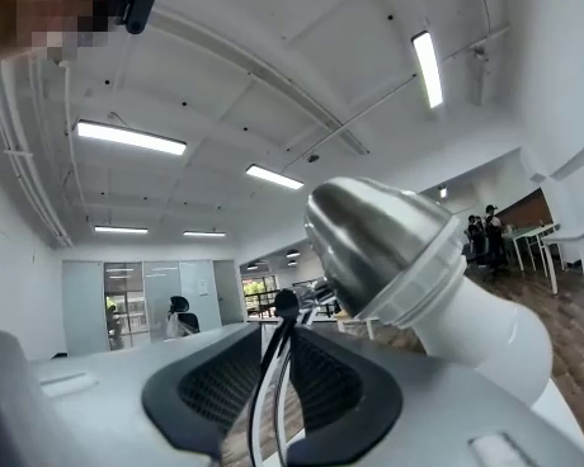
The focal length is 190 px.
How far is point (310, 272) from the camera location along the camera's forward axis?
17.031 ft

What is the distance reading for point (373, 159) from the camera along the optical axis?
3.70m

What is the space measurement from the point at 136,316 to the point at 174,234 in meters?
2.59

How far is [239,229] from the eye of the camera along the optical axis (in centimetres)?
644.5

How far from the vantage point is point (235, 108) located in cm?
236.8

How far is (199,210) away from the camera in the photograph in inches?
206.97

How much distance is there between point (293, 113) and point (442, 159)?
8.961 feet

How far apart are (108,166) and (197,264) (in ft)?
12.24

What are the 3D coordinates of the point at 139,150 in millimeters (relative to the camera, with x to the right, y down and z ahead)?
(-2547, -1403, 2495)

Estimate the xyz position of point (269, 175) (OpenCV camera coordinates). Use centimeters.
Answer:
(-33.8, -89.6, 287.1)

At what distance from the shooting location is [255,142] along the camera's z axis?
3.20m

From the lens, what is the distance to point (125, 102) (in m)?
1.63

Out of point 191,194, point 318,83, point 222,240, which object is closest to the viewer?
point 318,83

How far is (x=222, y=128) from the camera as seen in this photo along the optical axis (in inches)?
105.69

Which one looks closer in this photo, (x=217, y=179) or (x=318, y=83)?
(x=318, y=83)

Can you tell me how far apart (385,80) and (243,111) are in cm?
208.7

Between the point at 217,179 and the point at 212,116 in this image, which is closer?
the point at 212,116

